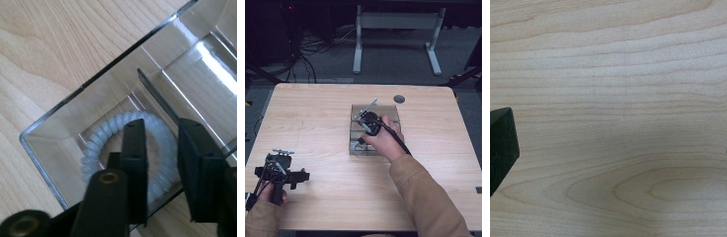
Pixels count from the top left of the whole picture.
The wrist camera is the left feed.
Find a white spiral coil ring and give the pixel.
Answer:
(98, 140)

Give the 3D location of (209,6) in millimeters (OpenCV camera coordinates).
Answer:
(43, -54, 111)

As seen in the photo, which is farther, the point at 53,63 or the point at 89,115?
the point at 53,63

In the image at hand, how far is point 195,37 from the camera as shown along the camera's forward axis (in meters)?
0.134

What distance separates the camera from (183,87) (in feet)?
0.456

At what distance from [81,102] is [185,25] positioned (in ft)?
0.203

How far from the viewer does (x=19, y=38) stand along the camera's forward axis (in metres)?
0.169

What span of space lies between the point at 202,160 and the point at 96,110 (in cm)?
7.6

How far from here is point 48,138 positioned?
0.127 meters

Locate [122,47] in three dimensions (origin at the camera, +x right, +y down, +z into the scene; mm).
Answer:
(3, -45, 152)

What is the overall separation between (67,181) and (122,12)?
4.35 inches

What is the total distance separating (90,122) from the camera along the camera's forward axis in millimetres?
139

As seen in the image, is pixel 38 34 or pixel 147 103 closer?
pixel 147 103

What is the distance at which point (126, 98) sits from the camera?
0.143 metres

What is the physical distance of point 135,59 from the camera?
0.111 meters

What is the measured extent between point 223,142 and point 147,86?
0.174 feet

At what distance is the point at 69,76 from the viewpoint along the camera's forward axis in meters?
0.157
